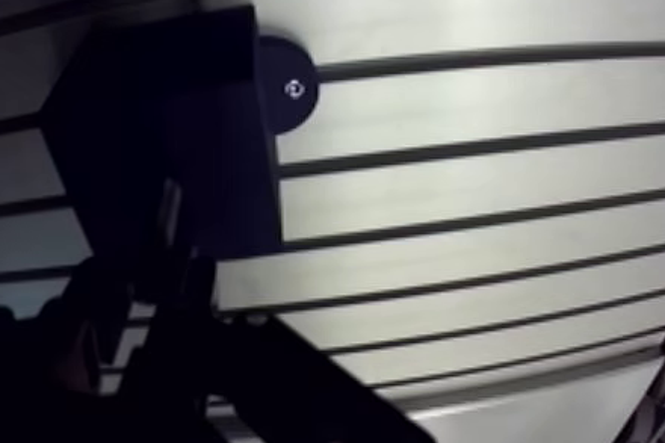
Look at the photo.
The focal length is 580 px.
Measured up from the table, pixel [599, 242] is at 0.0 centimeters.
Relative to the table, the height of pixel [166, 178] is 7.0 centimeters.
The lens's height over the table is 23.1 centimeters.
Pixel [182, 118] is 6.7 centimeters above the table.
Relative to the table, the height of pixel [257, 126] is 7.1 centimeters.
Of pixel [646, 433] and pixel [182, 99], pixel [646, 433] is lower.
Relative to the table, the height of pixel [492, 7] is 0.0 centimeters.
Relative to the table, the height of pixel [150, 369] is 16.7 centimeters.
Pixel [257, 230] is 7.2 centimeters above the table.
